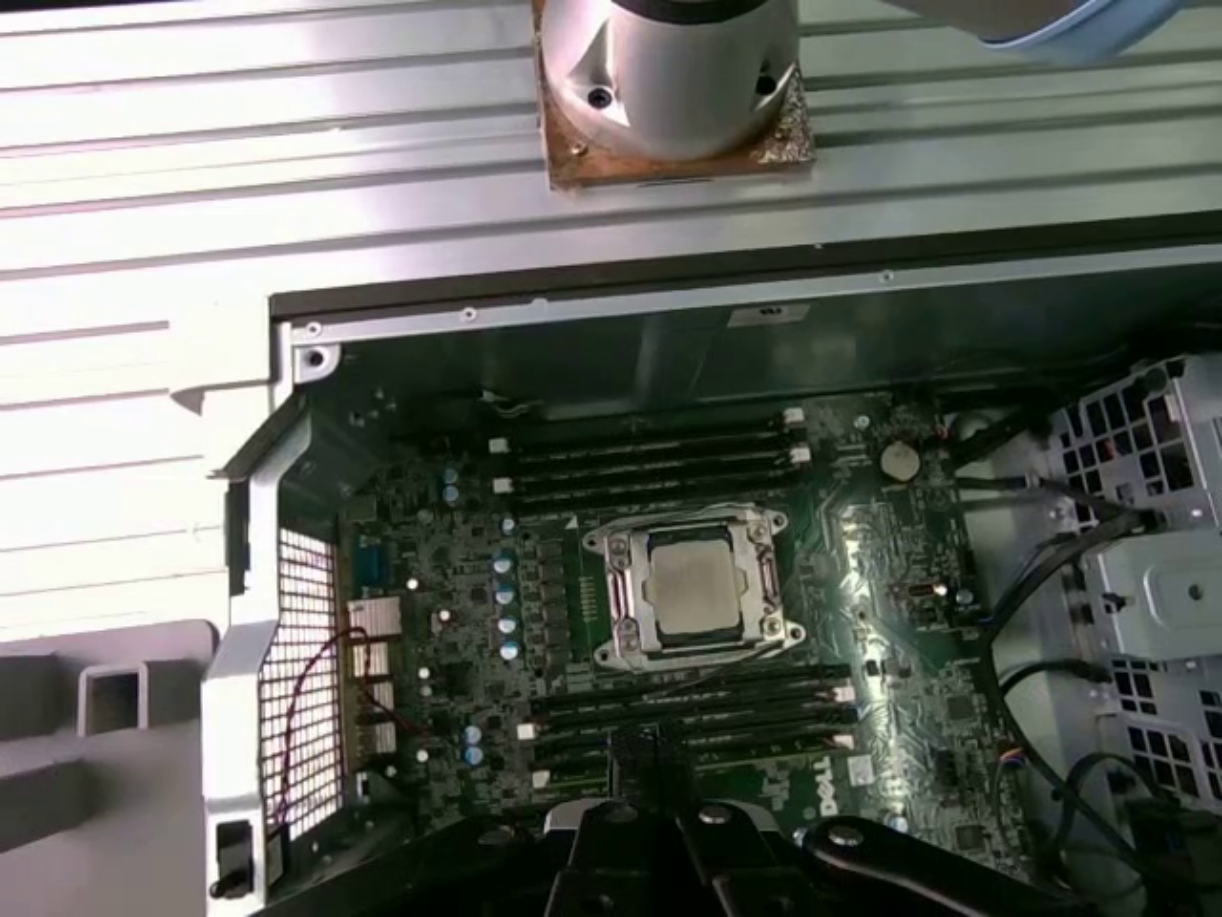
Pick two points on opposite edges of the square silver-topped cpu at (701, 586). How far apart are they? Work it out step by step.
Real size: about 8.3 cm
Endpoints: (609, 600), (777, 576)
Apparent size = sqrt((777 - 609)^2 + (600 - 576)^2) = 170 px
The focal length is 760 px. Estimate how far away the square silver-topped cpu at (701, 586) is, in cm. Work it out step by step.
Depth = focal length * real size / apparent size = 760 * 8.3 / 170 = 37.1 cm
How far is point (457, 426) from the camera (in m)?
0.381
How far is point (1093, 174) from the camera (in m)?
0.450
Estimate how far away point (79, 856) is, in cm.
35.0
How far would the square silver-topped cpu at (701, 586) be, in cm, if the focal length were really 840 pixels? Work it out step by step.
Depth = focal length * real size / apparent size = 840 * 8.3 / 170 = 41.0 cm
